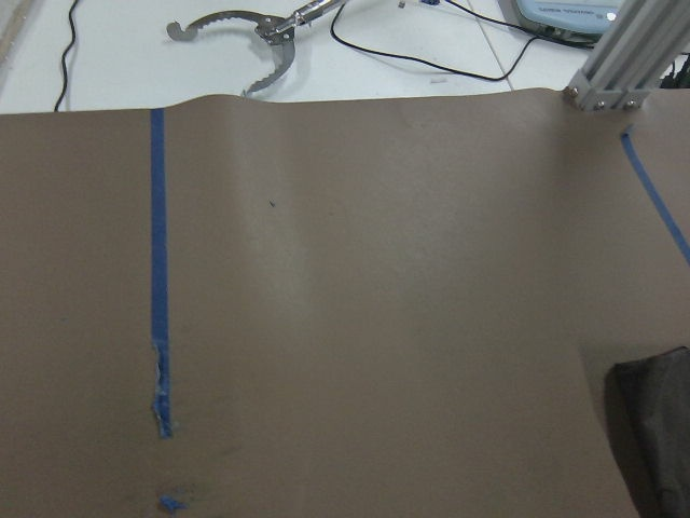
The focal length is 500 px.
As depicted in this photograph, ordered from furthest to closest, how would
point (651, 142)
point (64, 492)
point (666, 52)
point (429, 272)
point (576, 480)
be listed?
1. point (651, 142)
2. point (666, 52)
3. point (429, 272)
4. point (576, 480)
5. point (64, 492)

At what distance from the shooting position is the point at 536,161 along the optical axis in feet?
1.385

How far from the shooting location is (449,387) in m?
0.314

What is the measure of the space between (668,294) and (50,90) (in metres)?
0.611

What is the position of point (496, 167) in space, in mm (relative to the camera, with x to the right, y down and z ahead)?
(124, -77, 412)

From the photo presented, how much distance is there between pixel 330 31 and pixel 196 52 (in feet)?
0.557

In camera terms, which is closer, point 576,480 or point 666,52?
point 576,480

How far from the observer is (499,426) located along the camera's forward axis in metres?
0.305

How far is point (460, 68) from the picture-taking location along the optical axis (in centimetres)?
63.6

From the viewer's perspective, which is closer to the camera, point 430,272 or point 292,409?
point 292,409

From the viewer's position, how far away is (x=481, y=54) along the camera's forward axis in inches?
25.78

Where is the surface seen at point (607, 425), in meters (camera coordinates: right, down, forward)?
(0.165, 0.103, 0.315)

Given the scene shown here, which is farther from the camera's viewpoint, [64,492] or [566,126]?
[566,126]

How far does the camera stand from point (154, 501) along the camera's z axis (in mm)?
262

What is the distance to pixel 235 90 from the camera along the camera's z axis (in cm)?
56.3

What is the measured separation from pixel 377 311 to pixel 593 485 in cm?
16.4

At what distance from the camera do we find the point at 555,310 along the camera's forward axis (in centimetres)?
35.2

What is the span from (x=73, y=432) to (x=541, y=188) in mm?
369

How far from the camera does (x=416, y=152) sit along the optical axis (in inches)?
16.11

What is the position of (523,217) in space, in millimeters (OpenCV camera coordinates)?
(138, -35, 390)

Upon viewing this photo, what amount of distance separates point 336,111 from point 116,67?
0.978 feet

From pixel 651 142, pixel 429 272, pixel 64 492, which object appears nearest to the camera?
pixel 64 492

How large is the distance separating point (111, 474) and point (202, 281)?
0.122m
